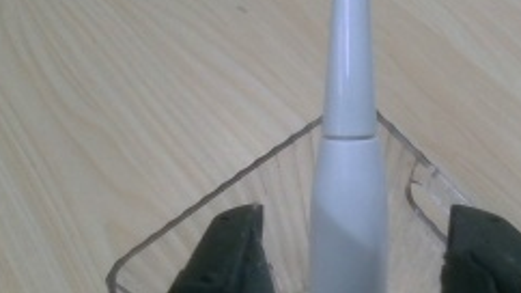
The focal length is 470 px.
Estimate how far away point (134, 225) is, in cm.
25.0
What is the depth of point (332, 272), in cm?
11.3
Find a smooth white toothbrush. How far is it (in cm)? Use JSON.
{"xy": [347, 238], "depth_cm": 10.7}
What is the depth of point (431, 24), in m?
0.311
